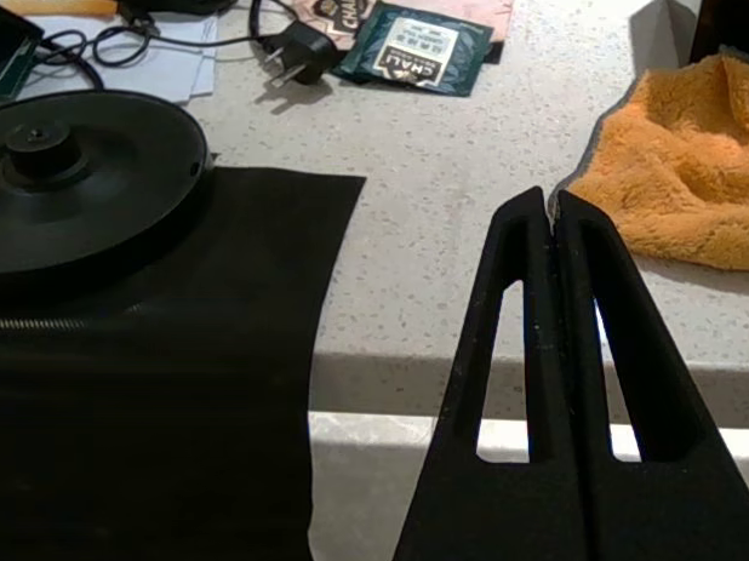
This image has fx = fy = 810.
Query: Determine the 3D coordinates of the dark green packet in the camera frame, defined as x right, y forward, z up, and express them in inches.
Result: [-1.4, 18.4, 5.0]
